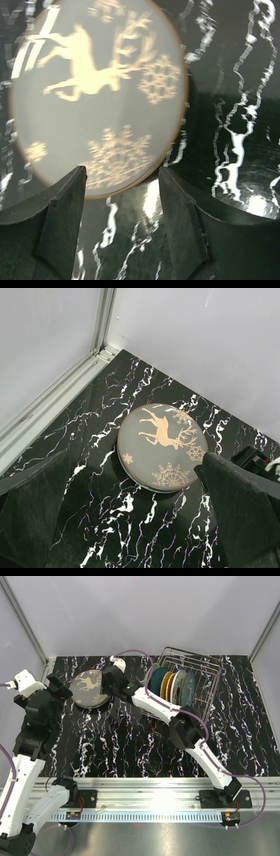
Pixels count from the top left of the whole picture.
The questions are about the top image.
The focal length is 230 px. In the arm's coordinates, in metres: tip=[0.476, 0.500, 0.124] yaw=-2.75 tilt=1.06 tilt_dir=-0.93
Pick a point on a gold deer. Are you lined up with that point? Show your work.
Gold deer: at (86, 75)
Spot straight below the gripper: (150, 172)
Gap right in the picture ≈ -0.070 m
Gap up in the picture ≈ 0.105 m
Picture right, in the arm's axes = (cos(yaw), sin(yaw)) = (cos(-2.75), sin(-2.75)) = (-0.924, -0.382)
Picture up, in the arm's axes = (-sin(yaw), cos(yaw)) = (0.382, -0.924)
Move = gap right · picture right + gap up · picture up = -0.070 · (-0.924, -0.382) + 0.105 · (0.382, -0.924) = (0.105, -0.070) m
Target = tip + move = (0.476, 0.500) + (0.105, -0.070) = (0.581, 0.430) m
Distance to move = √(0.105² + (-0.070)²) = 0.126 m
Lined up (within 0.02 m)? 0.126 ≥ 0.02, so no
